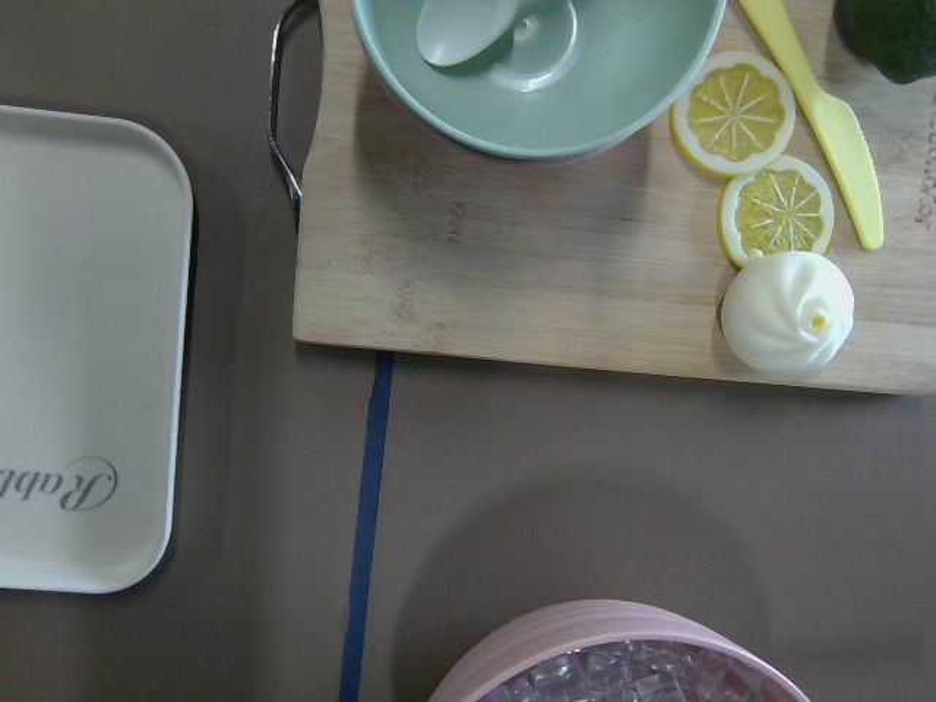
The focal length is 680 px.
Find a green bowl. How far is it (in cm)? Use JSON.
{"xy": [582, 72], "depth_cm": 28.9}
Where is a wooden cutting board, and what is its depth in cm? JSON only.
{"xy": [440, 247], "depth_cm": 31.7}
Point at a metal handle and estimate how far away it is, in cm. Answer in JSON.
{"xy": [287, 171], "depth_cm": 31.4}
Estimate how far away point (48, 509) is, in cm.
32.3
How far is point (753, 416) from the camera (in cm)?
34.9
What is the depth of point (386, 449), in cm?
33.5
